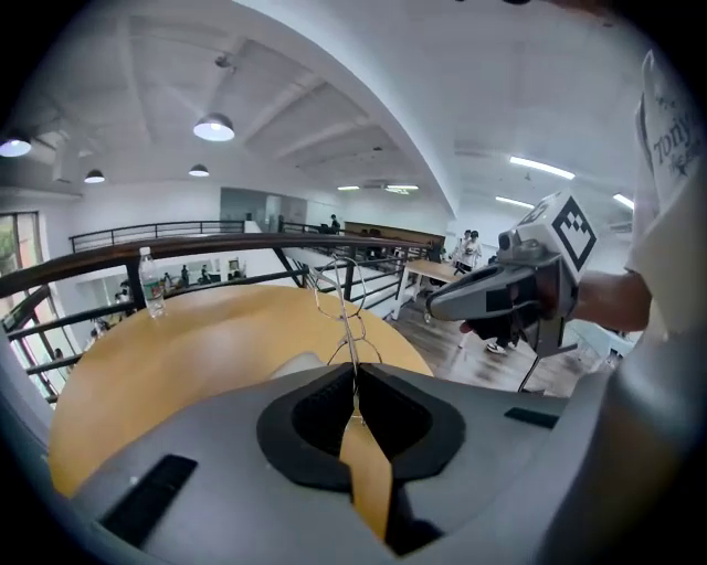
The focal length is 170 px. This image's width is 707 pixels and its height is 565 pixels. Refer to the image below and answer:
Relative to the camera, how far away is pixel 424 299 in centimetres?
296.1

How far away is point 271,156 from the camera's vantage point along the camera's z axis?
464.1 centimetres

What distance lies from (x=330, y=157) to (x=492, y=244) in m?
5.809

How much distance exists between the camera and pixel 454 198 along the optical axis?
4.070m

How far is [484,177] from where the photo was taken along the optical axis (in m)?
3.578

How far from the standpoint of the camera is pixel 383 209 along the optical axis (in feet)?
19.270

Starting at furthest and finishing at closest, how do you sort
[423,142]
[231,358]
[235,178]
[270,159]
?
[270,159]
[235,178]
[423,142]
[231,358]

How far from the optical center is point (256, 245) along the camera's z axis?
754 mm

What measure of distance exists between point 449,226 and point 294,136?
18.755 feet

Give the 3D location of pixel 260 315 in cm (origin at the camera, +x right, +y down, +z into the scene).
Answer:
(-32.3, 11.6, 52.2)

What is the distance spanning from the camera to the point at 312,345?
43.4 centimetres

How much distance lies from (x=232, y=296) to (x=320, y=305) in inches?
14.81

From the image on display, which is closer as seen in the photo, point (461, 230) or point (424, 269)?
point (424, 269)

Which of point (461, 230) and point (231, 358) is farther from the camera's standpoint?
point (461, 230)

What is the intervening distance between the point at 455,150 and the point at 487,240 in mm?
3056

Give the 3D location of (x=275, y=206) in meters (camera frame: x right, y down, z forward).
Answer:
(-2.978, -2.813, 5.662)

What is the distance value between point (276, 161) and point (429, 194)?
223.41 inches

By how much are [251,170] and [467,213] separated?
24.759ft

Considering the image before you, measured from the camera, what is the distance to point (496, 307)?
124 millimetres

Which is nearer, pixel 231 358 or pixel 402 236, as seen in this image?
pixel 231 358

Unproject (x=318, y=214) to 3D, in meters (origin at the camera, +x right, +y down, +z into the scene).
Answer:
(-1.395, -2.598, 6.166)

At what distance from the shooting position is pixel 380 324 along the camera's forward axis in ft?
1.930

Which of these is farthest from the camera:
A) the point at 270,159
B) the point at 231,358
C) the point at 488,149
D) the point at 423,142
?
the point at 270,159
